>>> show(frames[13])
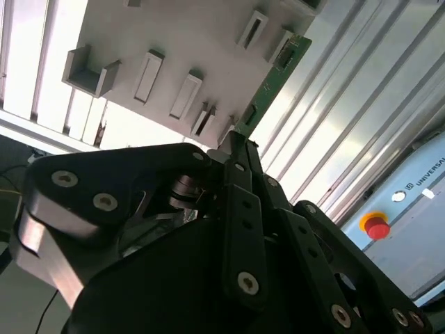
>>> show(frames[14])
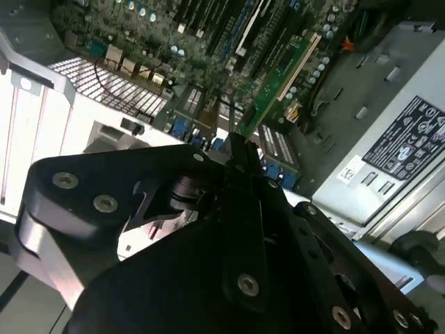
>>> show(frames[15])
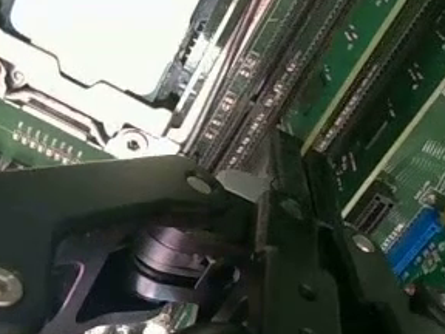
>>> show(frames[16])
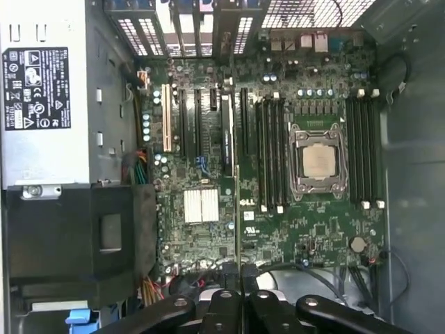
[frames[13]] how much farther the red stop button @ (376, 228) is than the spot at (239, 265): 11.4 in
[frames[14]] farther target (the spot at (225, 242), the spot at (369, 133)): The spot at (369, 133)
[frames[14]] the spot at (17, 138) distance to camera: 16.8 in
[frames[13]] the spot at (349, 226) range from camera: 15.3 in
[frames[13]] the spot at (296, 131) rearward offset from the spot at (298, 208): 8.8 in
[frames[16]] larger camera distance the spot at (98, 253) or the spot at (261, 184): The spot at (261, 184)
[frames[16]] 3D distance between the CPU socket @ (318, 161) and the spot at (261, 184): 3.2 in
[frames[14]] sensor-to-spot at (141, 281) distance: 2.4 in
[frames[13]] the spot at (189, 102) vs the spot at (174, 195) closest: The spot at (174, 195)
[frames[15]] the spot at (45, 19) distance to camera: 6.5 in
